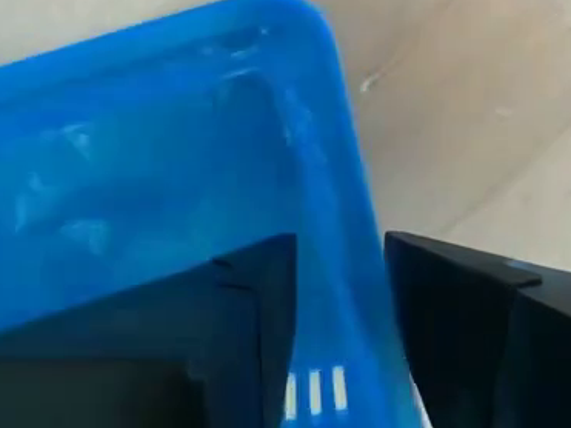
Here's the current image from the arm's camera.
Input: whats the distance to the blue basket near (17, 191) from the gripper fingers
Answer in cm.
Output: Approx. 8.9 cm.
